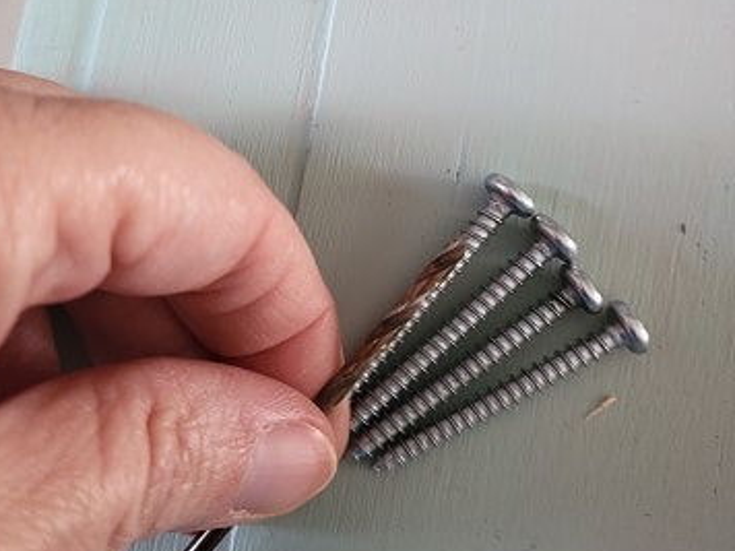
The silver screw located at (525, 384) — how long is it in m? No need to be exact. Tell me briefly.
Along its longest axis, the silver screw located at (525, 384) measures 0.05 metres.

